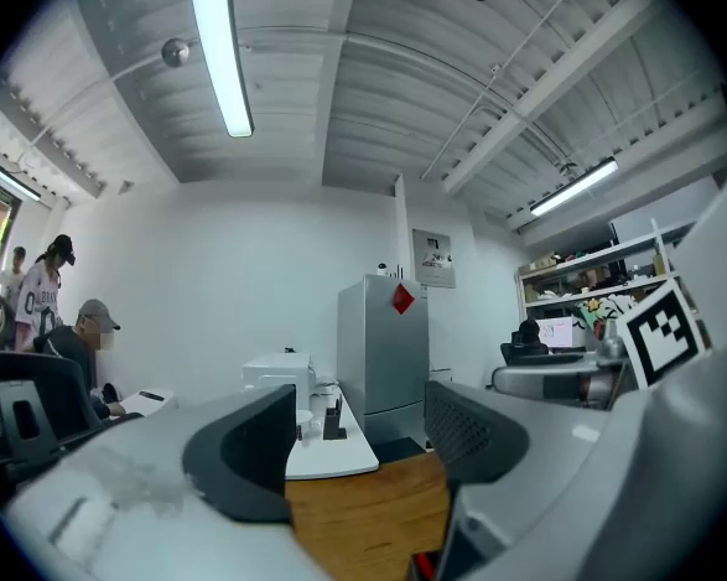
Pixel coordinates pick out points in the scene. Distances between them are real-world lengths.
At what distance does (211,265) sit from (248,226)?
49.6 cm

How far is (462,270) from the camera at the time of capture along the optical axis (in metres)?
1.798

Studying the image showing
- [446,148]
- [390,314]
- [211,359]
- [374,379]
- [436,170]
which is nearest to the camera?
[374,379]

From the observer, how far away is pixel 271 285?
1.490 meters

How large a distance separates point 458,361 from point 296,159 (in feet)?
8.380

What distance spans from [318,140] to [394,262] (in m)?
1.292

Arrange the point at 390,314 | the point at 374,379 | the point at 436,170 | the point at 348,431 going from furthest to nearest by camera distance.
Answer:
the point at 436,170, the point at 390,314, the point at 374,379, the point at 348,431

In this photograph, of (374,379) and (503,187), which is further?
(503,187)

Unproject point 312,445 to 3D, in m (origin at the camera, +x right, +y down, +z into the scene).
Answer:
(-0.175, 0.546, 0.535)

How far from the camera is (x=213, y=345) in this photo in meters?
1.282

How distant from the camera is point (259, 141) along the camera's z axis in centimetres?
135.1

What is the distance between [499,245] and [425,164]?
162.4 centimetres

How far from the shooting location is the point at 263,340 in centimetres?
139.7

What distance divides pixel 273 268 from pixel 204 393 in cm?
126.7

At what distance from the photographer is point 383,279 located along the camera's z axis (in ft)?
3.749

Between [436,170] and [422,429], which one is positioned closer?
[422,429]

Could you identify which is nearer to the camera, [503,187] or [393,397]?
[393,397]

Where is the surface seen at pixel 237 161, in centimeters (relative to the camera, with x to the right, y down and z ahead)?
(-132.9, -137.2, 151.7)

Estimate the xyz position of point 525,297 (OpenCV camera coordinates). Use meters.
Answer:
(2.282, 0.105, 2.175)

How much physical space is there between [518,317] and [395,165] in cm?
255.7

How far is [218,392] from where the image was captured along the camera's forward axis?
4.024ft

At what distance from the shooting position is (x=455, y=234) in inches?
73.34

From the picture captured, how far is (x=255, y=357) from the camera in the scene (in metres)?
1.357
